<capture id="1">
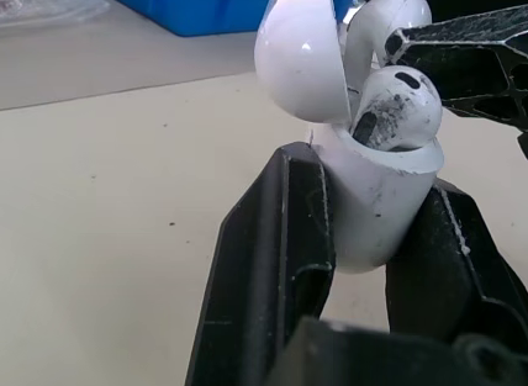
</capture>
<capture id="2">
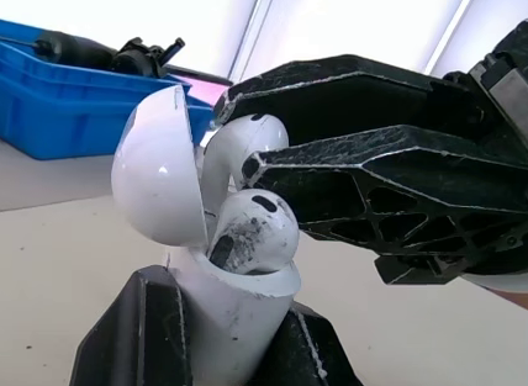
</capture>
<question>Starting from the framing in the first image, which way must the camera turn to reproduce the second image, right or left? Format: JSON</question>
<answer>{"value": "right"}</answer>
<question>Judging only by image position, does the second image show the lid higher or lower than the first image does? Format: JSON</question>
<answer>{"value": "lower"}</answer>
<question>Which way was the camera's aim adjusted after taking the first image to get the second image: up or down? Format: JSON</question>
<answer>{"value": "up"}</answer>
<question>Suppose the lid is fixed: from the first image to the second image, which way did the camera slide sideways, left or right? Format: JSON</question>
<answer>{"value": "right"}</answer>
